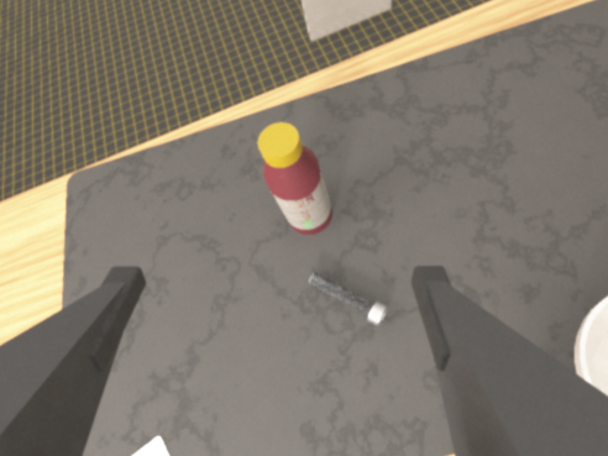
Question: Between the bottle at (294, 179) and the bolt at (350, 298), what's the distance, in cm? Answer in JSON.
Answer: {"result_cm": 11.8}

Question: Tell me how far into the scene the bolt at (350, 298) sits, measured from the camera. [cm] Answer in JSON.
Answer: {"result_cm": 32.8}

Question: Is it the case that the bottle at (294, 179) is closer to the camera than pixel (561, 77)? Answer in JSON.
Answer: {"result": true}

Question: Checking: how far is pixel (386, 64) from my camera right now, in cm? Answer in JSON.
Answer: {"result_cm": 44.0}

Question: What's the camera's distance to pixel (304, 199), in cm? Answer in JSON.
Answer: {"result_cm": 30.6}

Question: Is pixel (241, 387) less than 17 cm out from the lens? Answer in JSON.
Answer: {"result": false}

